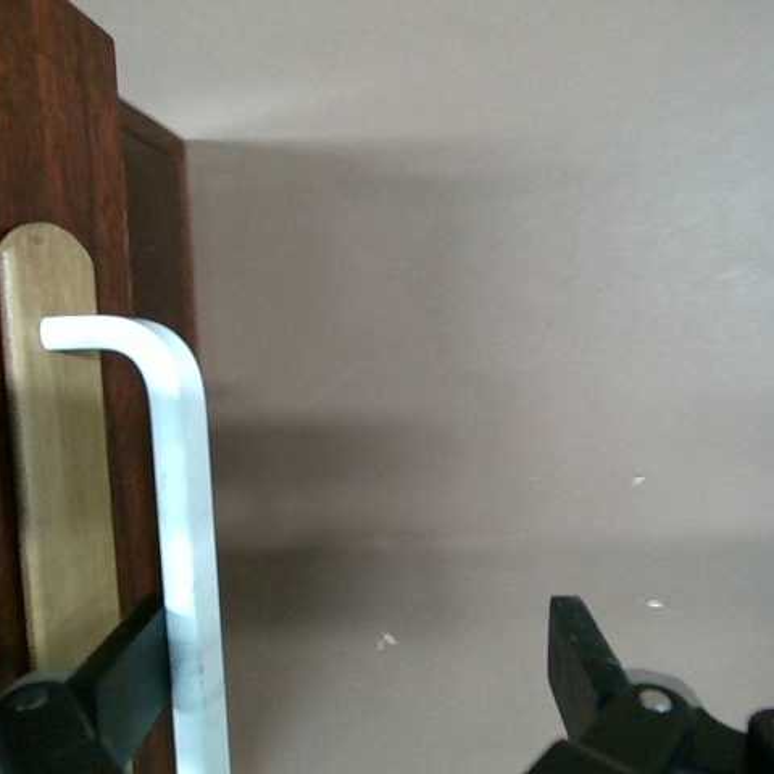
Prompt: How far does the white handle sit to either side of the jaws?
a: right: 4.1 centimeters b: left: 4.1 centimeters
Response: b

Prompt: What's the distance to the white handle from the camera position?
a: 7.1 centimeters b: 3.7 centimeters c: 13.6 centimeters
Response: c

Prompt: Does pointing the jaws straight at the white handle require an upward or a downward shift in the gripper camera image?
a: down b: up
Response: b

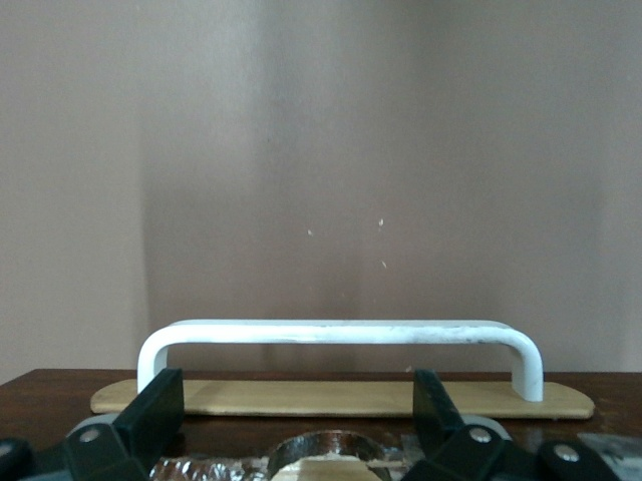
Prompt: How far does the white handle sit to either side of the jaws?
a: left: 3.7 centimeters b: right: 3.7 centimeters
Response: a

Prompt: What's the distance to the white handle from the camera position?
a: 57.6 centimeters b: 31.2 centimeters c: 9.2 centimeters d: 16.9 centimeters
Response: d

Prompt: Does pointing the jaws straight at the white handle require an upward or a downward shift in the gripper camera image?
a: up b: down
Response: a

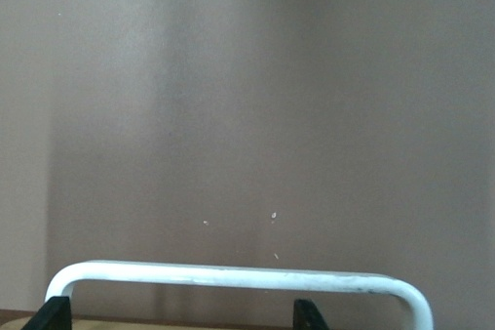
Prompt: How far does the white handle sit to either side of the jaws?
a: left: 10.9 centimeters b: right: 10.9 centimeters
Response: b

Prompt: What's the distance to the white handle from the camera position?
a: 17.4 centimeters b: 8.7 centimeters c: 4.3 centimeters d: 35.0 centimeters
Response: a

